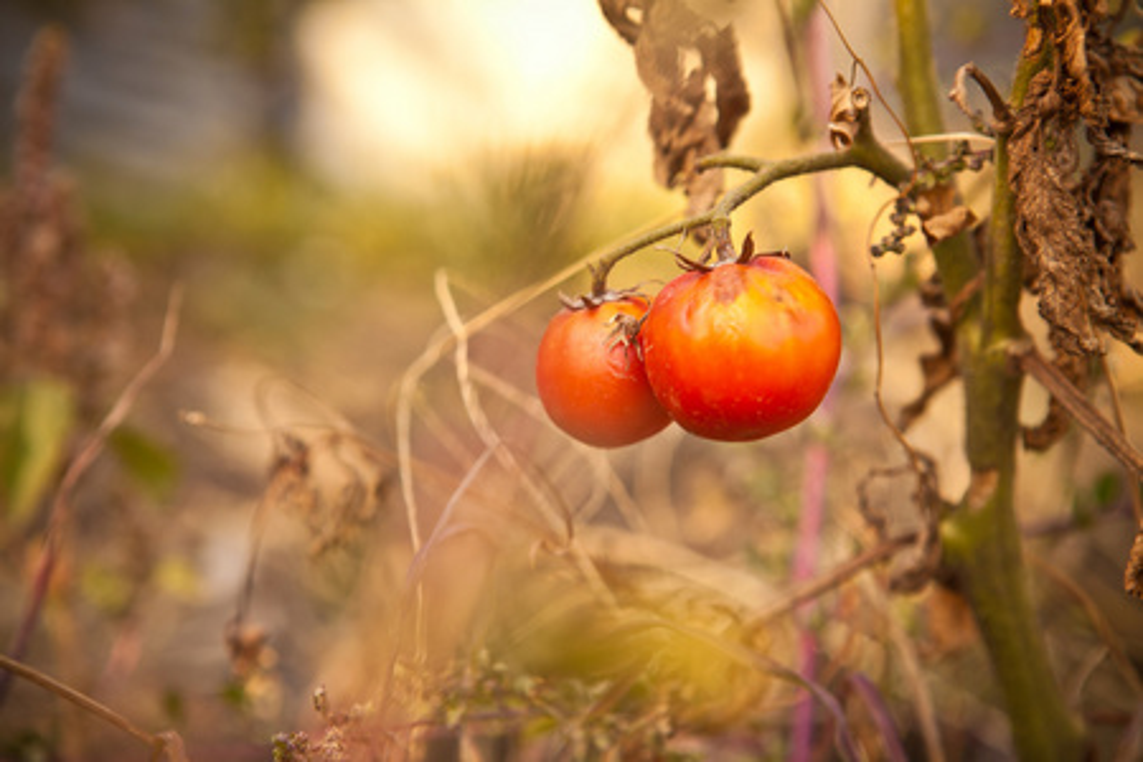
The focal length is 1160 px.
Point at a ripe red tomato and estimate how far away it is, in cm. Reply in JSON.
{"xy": [742, 349], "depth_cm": 31.7}
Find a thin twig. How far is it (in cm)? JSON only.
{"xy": [834, 577], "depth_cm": 44.7}
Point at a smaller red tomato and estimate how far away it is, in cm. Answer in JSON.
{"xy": [598, 377], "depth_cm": 34.8}
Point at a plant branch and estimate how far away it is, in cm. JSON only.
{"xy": [763, 181], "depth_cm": 32.7}
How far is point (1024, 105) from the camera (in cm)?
33.0
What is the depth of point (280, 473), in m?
0.487
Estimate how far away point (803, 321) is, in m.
0.321
